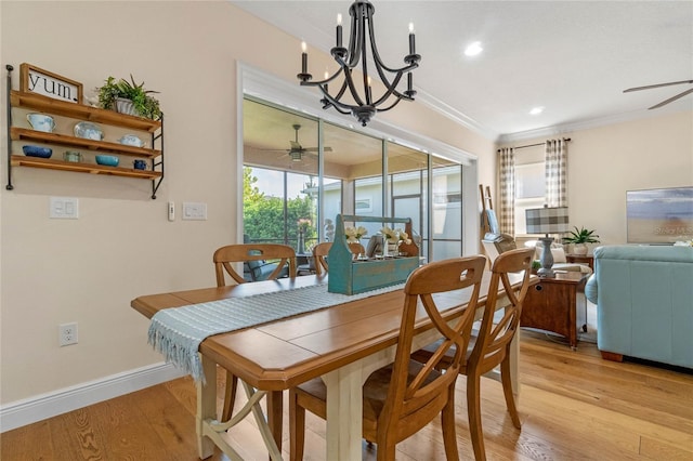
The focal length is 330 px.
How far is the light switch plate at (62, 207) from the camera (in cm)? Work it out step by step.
Edges: (49, 208), (79, 208)
Real size ≈ 16.3 cm
Size in pixels = 79 - 49 = 30 px
Depth = focal length * real size / size in pixels = 330 * 16.3 / 30 = 179.3 cm
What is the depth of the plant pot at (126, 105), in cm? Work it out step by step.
Edges: (115, 107), (138, 112)
Real size ≈ 13.1 cm
Size in pixels = sqrt((138 - 115)^2 + (112 - 107)^2) = 24 px
Depth = focal length * real size / size in pixels = 330 * 13.1 / 24 = 180.1 cm
